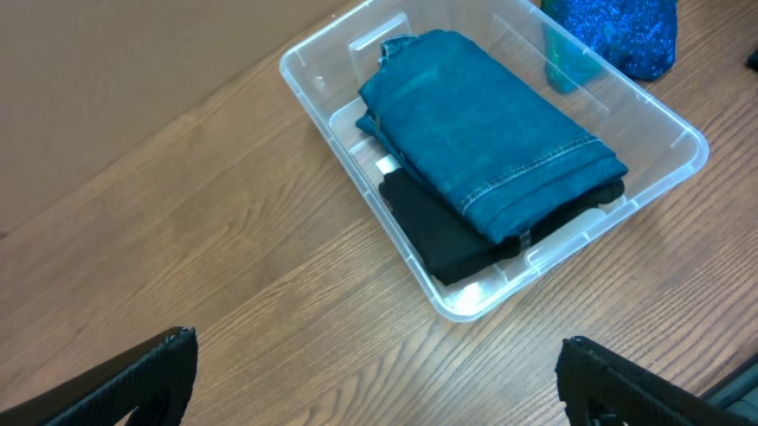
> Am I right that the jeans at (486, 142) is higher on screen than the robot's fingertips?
Yes.
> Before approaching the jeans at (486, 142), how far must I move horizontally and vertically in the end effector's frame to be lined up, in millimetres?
The sideways and vertical offset from the gripper's axis to the jeans at (486, 142) is 115 millimetres to the right and 42 millimetres down.
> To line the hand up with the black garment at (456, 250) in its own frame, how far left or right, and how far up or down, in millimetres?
Move 80 millimetres to the right and 141 millimetres down.
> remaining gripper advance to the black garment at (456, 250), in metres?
I'd say 0.277 metres.
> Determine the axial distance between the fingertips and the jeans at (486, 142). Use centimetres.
I'd say 34.0 centimetres.
